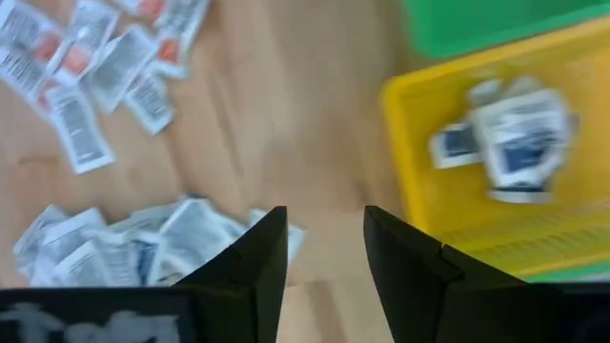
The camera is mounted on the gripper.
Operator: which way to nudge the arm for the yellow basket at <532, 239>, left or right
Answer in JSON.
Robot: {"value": "right"}
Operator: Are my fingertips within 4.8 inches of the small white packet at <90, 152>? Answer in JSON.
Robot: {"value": false}
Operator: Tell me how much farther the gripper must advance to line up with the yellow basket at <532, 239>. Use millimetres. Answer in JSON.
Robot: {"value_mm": 68}
